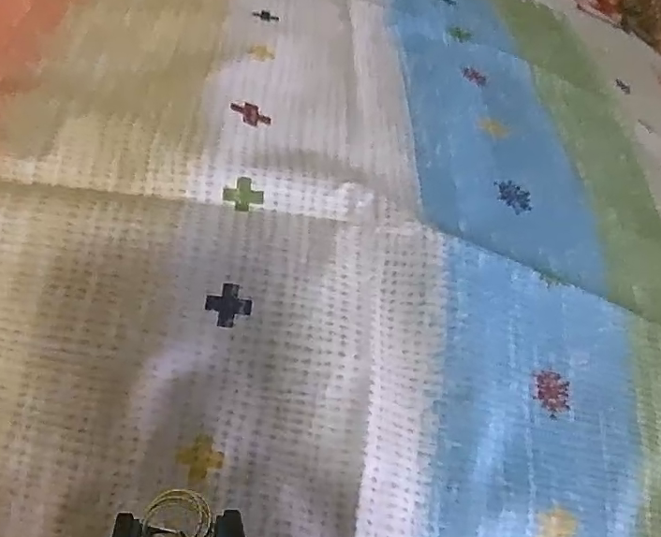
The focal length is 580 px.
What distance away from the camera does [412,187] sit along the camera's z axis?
274 millimetres

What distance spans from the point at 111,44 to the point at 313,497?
0.253 m

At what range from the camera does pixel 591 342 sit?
0.838 ft

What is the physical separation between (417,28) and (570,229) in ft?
0.595

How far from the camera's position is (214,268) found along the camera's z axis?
21.1cm

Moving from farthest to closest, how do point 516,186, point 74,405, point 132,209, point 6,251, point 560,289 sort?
1. point 516,186
2. point 560,289
3. point 132,209
4. point 6,251
5. point 74,405

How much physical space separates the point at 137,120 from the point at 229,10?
0.129 m

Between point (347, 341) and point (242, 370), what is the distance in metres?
0.041

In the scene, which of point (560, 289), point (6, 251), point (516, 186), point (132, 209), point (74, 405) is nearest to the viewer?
point (74, 405)

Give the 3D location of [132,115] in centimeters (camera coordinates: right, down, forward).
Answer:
(-8.7, -7.4, 25.0)

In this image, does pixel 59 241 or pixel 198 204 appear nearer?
pixel 59 241

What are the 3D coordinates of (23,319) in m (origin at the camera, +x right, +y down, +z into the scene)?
(-0.106, 0.015, 0.180)

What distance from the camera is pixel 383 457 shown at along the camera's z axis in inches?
7.39

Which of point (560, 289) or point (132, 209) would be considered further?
point (560, 289)

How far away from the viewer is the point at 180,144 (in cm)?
24.5

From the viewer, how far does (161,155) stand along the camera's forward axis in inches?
9.38

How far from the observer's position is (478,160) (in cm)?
30.9

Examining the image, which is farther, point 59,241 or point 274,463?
point 59,241

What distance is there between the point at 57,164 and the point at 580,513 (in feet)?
0.850

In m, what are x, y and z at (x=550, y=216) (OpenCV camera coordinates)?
(0.122, -0.033, 0.303)

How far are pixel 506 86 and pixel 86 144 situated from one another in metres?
0.283

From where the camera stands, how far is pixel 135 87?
265 millimetres

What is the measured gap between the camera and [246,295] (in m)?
0.208
